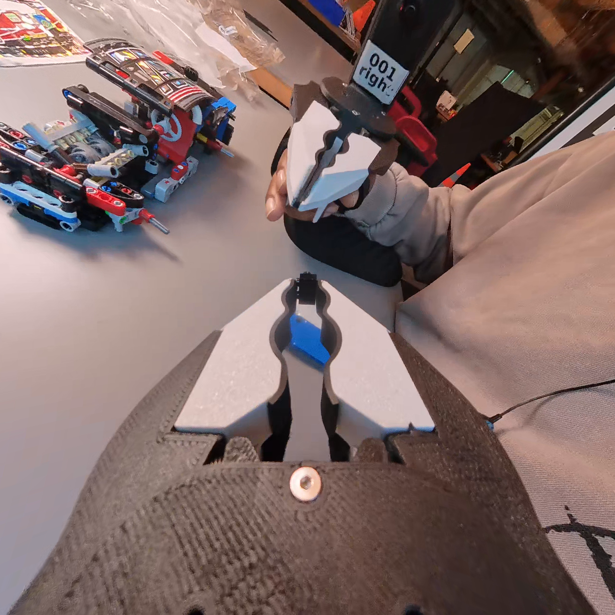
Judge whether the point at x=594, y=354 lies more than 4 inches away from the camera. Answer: yes
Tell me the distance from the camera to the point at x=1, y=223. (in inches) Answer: I'd say 6.2 inches.
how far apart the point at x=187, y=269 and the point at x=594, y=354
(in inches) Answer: Roughly 11.5 inches in a straight line.
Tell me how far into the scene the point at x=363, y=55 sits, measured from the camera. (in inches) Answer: Maybe 8.0 inches.
